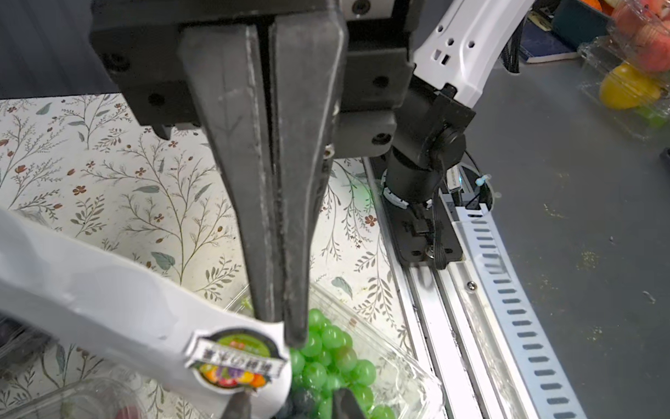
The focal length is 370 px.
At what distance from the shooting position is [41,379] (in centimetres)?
31.4

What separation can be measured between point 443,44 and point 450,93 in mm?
43

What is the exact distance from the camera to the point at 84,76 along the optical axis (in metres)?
0.611

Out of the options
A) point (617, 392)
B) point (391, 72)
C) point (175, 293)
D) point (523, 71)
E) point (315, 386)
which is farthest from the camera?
point (523, 71)

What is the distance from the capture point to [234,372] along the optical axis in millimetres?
85

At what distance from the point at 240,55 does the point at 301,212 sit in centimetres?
4.1

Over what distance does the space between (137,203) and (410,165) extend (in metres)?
0.338

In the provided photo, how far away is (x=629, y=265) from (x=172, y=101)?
1.658 feet

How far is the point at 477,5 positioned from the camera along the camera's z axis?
1.114 ft

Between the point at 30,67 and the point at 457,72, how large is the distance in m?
0.701

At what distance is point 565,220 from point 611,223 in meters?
0.051

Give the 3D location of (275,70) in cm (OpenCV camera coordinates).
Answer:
(-1.6, -3.4, 9.3)

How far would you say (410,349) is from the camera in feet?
1.227

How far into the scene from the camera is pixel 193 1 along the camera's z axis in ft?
0.313

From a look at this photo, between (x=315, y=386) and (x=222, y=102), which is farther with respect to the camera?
(x=315, y=386)

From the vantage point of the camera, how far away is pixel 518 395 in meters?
0.354

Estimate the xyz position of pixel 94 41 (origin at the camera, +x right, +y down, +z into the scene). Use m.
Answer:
(-0.067, -0.044, 0.094)

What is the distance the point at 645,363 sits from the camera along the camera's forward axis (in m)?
0.384

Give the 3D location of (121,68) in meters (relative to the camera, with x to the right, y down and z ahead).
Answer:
(-0.065, -0.040, 0.103)

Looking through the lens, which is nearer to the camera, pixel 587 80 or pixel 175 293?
pixel 175 293

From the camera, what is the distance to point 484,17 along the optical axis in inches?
13.37

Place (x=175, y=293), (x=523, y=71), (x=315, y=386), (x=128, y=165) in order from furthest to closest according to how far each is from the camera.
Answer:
(x=523, y=71) → (x=128, y=165) → (x=315, y=386) → (x=175, y=293)

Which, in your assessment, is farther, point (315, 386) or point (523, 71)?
point (523, 71)
